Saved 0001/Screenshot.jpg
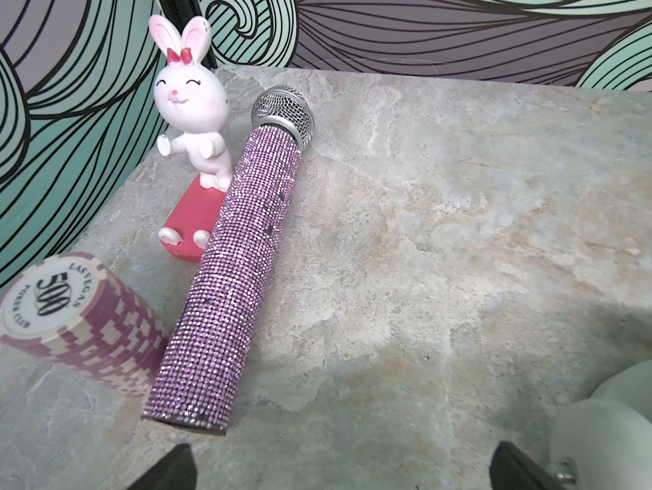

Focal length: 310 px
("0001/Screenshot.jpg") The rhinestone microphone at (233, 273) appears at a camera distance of 169 millimeters.
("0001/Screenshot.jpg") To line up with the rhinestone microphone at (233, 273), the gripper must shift left.
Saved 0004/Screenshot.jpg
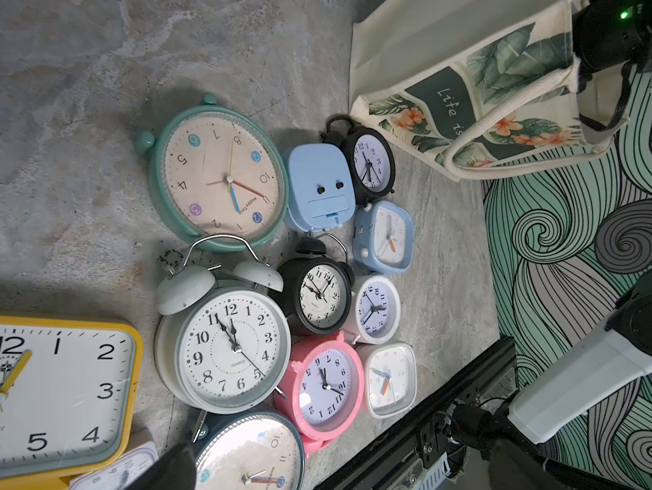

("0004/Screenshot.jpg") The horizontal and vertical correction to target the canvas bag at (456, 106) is 141 millimeters to the right and 93 millimeters up.
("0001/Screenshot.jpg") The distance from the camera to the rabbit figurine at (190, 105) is 187 millimeters.
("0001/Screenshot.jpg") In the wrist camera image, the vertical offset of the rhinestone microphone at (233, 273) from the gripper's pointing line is 13 millimeters up.
